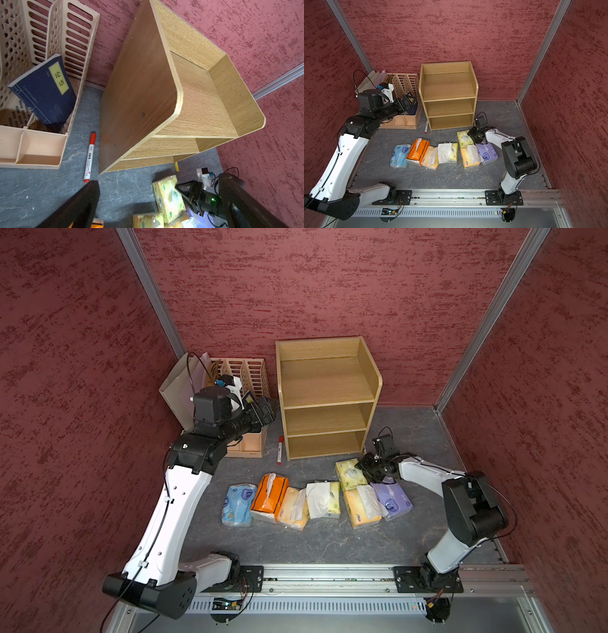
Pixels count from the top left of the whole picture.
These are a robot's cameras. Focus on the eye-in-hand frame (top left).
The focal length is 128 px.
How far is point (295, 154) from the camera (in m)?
0.60
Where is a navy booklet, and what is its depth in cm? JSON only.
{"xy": [44, 92], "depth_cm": 32.5}
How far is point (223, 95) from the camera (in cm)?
43.2
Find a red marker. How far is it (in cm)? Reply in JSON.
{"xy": [90, 155], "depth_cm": 41.1}
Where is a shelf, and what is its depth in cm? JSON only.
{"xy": [146, 88], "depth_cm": 21.3}
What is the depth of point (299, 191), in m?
0.57
